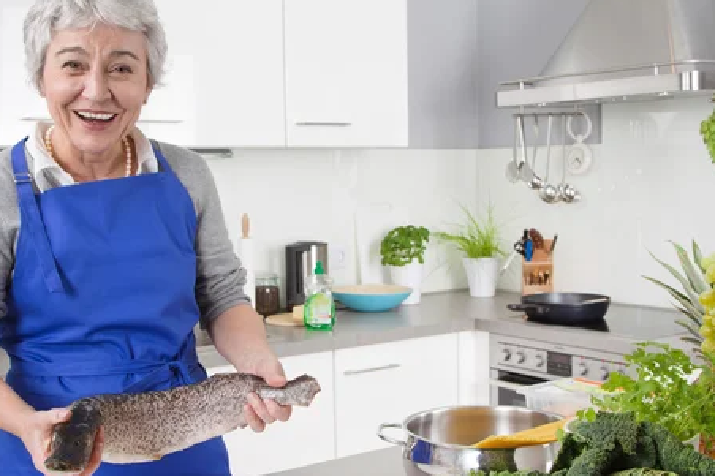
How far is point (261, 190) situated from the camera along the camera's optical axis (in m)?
3.82

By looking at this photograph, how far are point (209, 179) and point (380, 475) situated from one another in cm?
68

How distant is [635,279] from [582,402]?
2.19m

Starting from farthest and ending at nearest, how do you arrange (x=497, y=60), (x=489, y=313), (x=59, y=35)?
(x=497, y=60) > (x=489, y=313) > (x=59, y=35)

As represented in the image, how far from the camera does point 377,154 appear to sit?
4125 mm

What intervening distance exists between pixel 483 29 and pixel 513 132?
513 mm

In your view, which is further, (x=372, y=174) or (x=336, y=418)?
(x=372, y=174)

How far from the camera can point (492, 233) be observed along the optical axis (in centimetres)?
425

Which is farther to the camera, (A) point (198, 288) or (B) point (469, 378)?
(B) point (469, 378)

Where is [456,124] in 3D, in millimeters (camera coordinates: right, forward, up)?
(436, 4380, 503)

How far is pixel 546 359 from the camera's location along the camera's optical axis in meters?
3.37

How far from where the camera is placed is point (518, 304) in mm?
3781

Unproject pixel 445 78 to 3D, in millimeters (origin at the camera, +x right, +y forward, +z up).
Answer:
(383, 4338, 698)

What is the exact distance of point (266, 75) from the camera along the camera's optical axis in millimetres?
3317

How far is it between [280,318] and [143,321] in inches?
68.2

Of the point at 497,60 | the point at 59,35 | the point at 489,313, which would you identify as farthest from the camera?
the point at 497,60

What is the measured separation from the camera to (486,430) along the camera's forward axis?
174cm

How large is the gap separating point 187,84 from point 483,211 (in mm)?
1740

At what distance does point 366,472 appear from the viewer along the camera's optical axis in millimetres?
1789

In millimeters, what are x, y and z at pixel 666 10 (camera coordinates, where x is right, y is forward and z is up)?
(1016, 3279, 748)

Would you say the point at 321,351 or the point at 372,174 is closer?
the point at 321,351

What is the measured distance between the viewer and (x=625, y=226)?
386 cm

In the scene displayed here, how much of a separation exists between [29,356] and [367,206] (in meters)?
2.45
